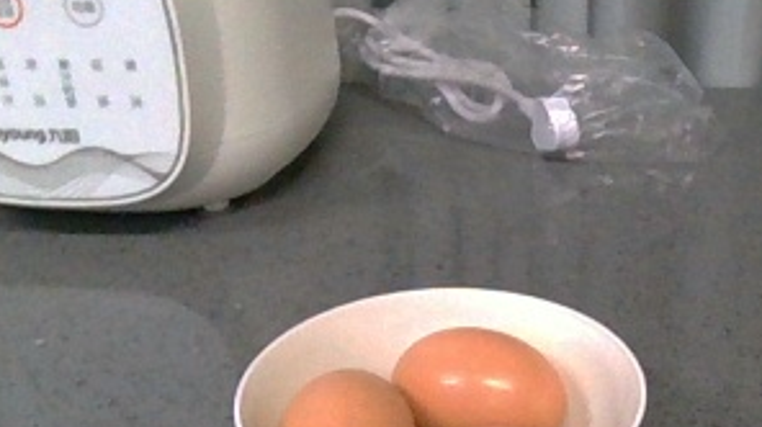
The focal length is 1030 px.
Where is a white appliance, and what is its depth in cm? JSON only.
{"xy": [91, 3], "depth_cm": 43.6}
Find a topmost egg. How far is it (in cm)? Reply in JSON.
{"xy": [464, 376], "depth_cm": 31.8}
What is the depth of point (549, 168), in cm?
58.6
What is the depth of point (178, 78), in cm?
45.2
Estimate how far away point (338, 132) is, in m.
0.640
